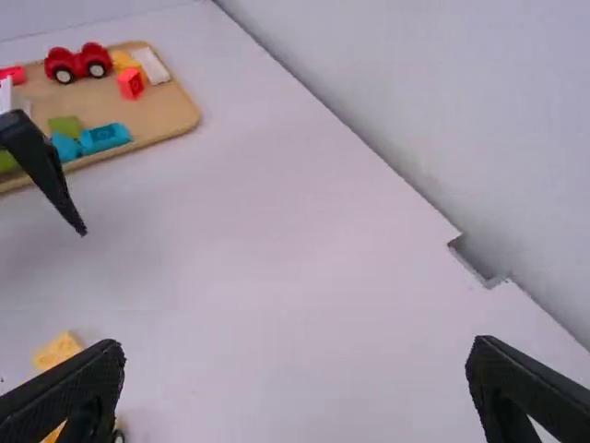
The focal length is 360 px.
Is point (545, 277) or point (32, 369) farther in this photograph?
point (545, 277)

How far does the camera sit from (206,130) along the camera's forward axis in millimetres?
510

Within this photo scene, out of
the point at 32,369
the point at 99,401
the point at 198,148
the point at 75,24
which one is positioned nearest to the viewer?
the point at 99,401

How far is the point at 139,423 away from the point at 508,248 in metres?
0.401

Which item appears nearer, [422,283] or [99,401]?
[99,401]

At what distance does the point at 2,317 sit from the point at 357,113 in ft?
1.602

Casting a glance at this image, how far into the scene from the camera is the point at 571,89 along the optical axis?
0.956ft

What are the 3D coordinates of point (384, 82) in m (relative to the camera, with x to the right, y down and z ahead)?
(0.115, -0.185, 0.467)

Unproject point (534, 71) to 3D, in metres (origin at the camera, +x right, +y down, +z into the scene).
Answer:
(0.207, -0.134, 0.310)

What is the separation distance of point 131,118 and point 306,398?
439mm

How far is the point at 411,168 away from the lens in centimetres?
48.3

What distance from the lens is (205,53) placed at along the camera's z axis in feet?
2.092

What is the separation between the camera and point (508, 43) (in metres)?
0.319

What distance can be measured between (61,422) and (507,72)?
396 millimetres

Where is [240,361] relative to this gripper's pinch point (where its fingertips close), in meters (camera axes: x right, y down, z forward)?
(-0.050, 0.085, 0.226)

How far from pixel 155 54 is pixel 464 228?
1.857ft

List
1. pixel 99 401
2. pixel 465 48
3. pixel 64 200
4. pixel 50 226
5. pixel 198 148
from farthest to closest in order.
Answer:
pixel 198 148 > pixel 50 226 > pixel 465 48 > pixel 64 200 > pixel 99 401

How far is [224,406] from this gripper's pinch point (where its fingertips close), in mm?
241

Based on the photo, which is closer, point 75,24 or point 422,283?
point 422,283

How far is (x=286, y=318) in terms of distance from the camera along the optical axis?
34.7 centimetres

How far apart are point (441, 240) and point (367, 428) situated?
0.721 feet

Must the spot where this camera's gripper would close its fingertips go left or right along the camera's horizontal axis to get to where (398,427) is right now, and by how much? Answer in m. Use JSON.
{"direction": "right", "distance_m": 0.083}

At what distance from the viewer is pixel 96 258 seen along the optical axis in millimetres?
377

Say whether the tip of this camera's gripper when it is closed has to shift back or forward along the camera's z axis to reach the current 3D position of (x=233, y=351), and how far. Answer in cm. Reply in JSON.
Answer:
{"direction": "forward", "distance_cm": 23.1}

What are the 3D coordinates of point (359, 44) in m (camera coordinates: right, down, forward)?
(0.085, -0.241, 0.478)

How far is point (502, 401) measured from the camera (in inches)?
3.21

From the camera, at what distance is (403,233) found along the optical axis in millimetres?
417
